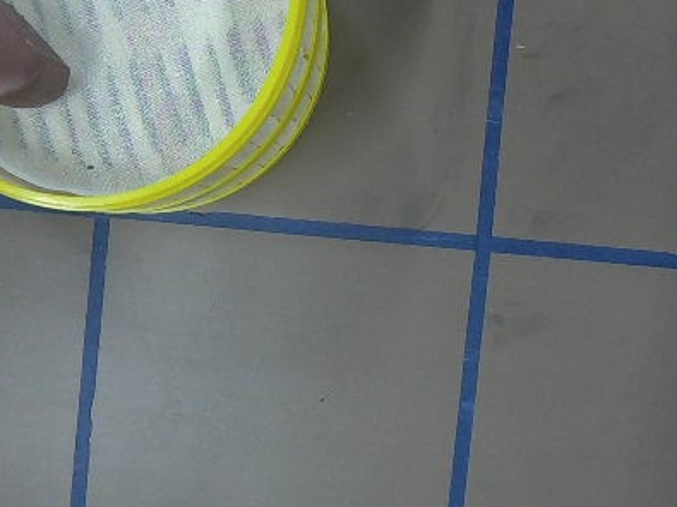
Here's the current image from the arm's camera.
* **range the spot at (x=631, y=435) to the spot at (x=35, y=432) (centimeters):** 38.4
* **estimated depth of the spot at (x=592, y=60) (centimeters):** 48.3
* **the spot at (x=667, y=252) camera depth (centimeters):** 48.4
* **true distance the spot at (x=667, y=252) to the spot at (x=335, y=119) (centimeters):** 22.5
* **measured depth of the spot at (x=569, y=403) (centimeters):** 49.4
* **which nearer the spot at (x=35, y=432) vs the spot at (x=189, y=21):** spot at (x=189, y=21)
